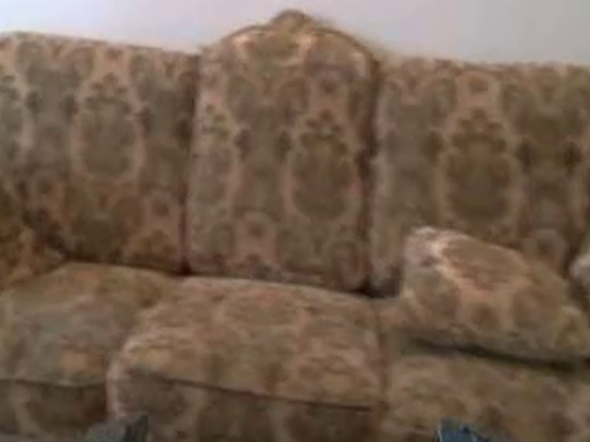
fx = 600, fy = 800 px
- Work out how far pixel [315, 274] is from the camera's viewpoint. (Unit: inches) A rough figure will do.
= 68
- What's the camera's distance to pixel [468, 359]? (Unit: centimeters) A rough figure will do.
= 130
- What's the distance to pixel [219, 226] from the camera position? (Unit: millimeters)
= 1748
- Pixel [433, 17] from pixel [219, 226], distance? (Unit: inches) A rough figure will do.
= 34
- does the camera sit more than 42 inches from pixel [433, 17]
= Yep.
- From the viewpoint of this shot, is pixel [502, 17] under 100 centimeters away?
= Nope.
